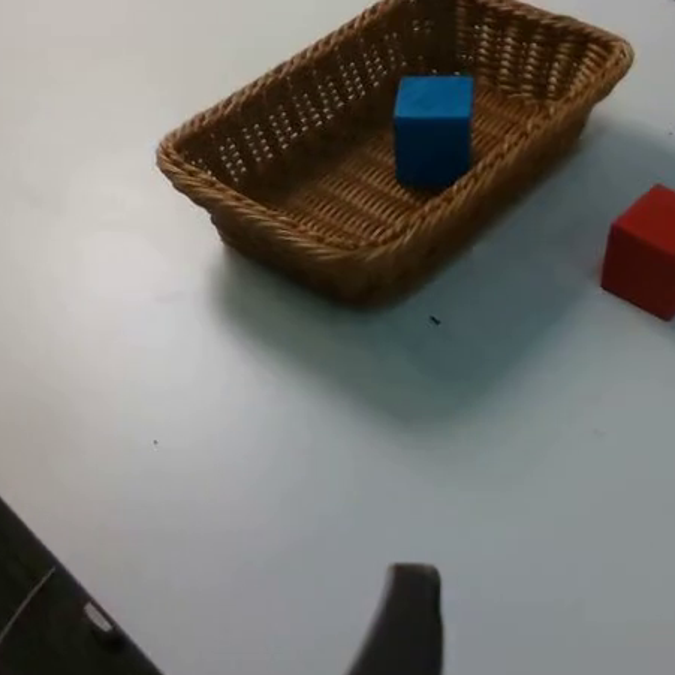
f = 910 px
**Question:** Looking at a see-through print of this image from the printed side, is the blue cube at pixel x=434, y=105 to the left or right of the red cube at pixel x=663, y=246?
**Answer:** left

**Question:** Compared with the right side of the image, does the left side show less or more of the red cube at pixel x=663, y=246?
**Answer:** less

